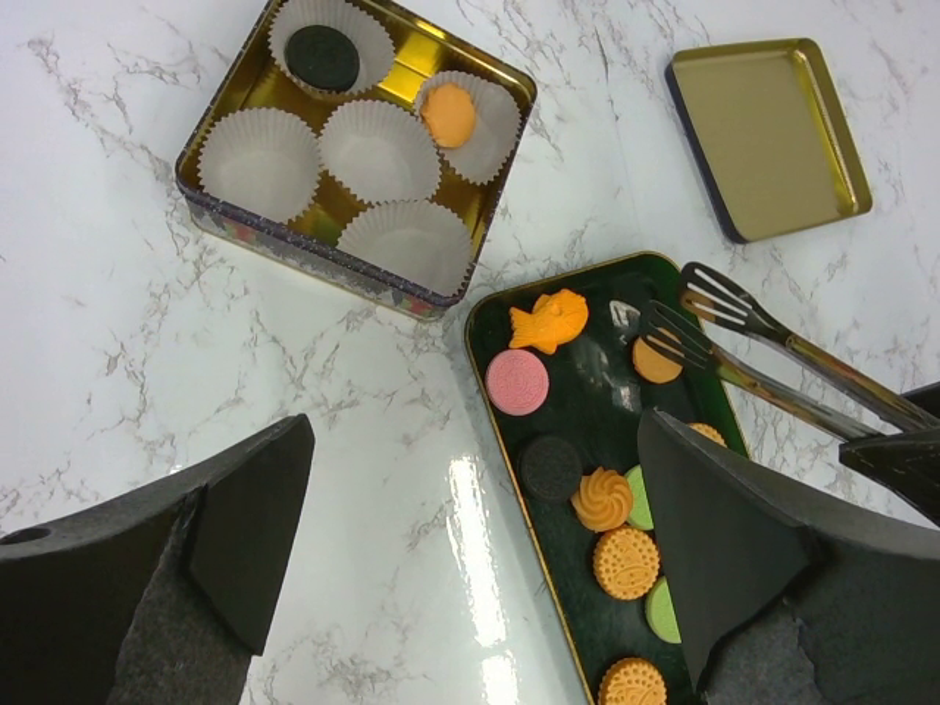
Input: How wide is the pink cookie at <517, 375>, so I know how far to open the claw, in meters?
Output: ~0.044 meters.
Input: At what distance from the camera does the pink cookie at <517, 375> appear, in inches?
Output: ~15.2 inches.
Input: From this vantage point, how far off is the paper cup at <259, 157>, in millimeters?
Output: ~341 millimeters.
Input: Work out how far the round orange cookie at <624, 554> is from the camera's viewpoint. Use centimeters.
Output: ~38.3 centimeters.
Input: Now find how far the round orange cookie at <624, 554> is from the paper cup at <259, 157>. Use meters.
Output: ~0.342 meters.
